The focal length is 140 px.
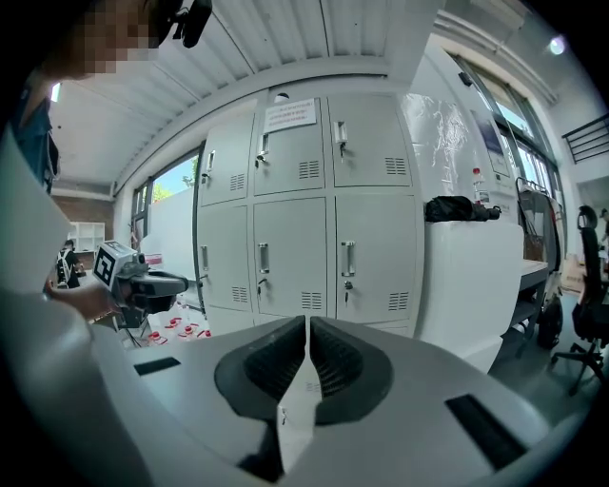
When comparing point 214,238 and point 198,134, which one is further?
point 198,134

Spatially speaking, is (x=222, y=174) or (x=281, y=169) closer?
(x=281, y=169)

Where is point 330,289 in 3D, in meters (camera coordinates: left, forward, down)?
(-0.082, 0.477, 0.157)

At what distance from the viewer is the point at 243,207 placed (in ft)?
1.74

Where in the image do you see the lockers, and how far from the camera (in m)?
[297, 248], 0.493 m

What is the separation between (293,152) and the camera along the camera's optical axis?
48.6cm

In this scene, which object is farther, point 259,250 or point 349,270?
point 259,250

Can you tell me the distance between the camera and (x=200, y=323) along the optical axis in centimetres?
116.5

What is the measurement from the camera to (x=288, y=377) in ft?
0.25

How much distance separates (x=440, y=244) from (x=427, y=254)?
0.06 m

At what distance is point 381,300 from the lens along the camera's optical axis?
442 millimetres

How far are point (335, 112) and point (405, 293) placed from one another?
0.73 metres

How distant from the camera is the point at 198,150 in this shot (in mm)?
1515

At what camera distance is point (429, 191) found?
1.409 ft

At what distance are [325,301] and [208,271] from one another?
52.3 cm

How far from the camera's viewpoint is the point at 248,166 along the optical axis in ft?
1.72

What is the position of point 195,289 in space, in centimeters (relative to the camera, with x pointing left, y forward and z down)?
(143.3, 153.5, 59.0)

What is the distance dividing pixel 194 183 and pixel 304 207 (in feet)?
5.96
